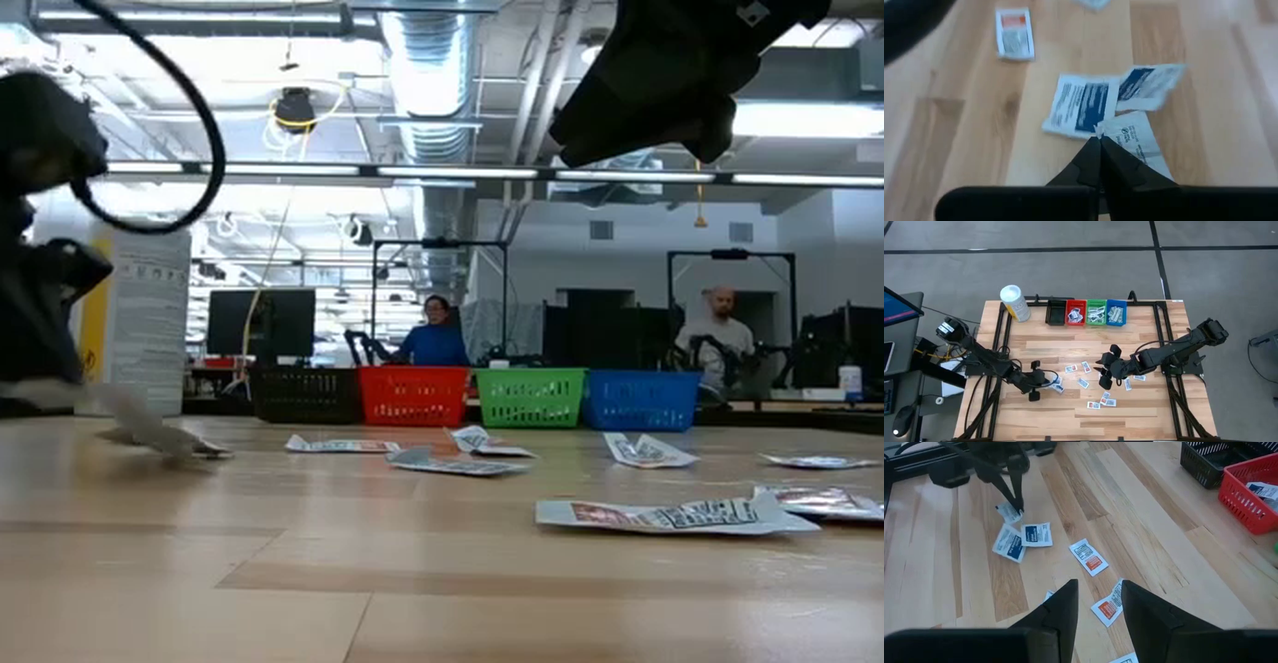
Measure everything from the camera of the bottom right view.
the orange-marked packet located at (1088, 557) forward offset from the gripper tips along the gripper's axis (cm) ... 18.8
